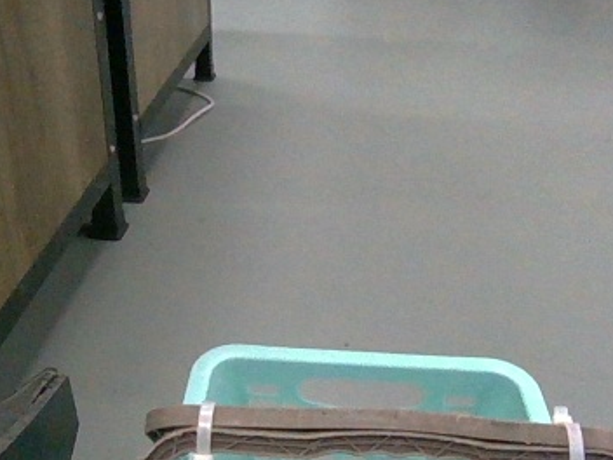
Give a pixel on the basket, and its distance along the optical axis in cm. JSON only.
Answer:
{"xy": [253, 385], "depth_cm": 61.4}

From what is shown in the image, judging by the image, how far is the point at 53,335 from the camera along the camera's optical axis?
2.847 feet

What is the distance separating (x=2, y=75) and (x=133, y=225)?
434 mm

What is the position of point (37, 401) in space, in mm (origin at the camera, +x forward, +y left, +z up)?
(88, 35, -22)

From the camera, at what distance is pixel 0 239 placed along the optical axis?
720 millimetres

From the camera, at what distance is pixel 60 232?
75.2 centimetres

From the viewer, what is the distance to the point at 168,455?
36.1cm

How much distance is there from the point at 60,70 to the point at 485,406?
25.15 inches

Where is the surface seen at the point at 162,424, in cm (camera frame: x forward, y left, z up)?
(36.3, 7.6, -10.3)

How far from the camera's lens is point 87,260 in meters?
1.026

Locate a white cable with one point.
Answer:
(208, 108)

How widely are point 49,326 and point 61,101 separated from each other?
0.288 metres

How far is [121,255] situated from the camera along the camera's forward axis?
1.041 metres

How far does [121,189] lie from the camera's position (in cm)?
109.1

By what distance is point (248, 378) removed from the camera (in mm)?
607

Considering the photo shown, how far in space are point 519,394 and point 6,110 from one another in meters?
0.579
